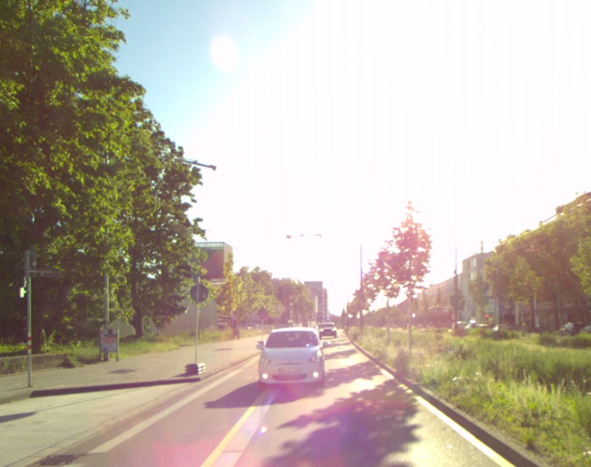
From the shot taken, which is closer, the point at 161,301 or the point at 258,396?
the point at 258,396

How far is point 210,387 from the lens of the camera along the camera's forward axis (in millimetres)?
13758

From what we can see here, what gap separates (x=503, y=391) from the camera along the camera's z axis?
353 inches

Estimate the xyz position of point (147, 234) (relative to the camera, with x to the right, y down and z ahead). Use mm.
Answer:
(-9851, 264, 35145)

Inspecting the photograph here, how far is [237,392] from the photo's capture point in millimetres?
12235

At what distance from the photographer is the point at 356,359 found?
20.6m

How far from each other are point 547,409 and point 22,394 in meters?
11.1

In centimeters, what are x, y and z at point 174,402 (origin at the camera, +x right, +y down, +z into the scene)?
(-273, 385, 1109)

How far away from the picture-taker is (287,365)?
11.7 meters

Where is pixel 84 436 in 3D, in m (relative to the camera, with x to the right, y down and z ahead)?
(-3.43, 3.30, 7.94)

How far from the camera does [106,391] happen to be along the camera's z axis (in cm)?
1249

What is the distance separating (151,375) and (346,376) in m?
6.12

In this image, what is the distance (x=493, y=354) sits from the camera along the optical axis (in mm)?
12810

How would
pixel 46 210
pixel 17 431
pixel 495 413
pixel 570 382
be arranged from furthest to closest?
pixel 46 210, pixel 570 382, pixel 17 431, pixel 495 413

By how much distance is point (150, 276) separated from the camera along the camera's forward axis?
37523mm

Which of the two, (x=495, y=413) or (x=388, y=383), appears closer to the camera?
(x=495, y=413)

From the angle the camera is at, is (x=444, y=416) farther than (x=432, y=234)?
No

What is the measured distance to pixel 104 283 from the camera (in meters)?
19.6

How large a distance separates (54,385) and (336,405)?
25.7ft

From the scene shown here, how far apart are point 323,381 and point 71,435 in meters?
6.71

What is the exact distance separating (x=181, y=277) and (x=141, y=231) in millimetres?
4313

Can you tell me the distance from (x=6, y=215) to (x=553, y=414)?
1454 centimetres

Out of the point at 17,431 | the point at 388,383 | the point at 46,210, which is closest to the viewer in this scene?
the point at 17,431
